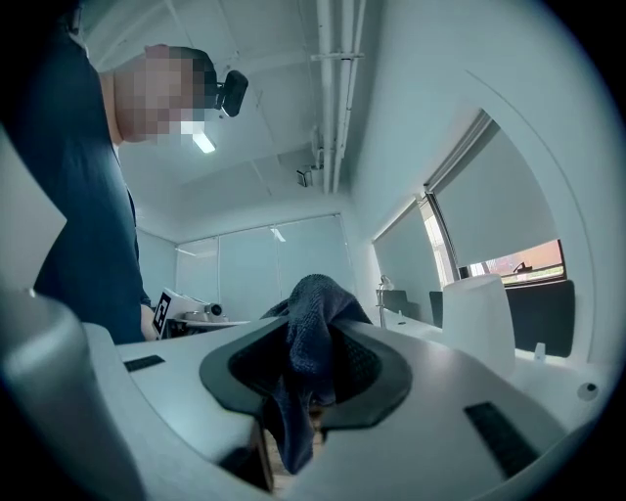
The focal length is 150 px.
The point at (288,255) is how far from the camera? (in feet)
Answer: About 8.4 feet
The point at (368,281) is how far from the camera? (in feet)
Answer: About 7.7 feet
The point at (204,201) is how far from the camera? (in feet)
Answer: About 9.6 feet
